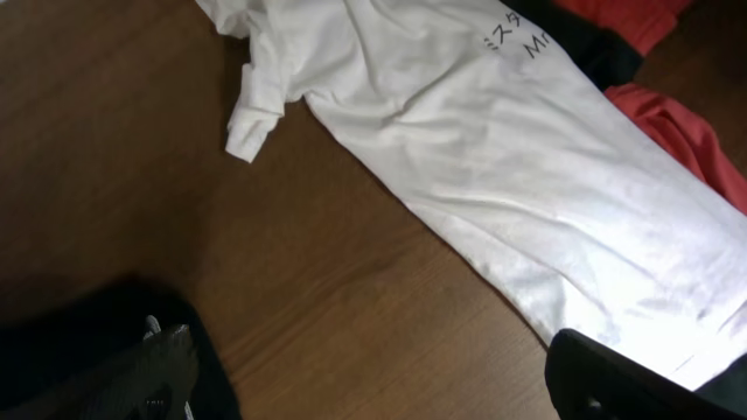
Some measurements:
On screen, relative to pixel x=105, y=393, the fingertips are higher.
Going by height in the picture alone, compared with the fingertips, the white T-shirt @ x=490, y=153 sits higher.
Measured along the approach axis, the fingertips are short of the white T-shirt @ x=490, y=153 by 8.7 inches.
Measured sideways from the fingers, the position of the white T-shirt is 3.7 inches to the right.
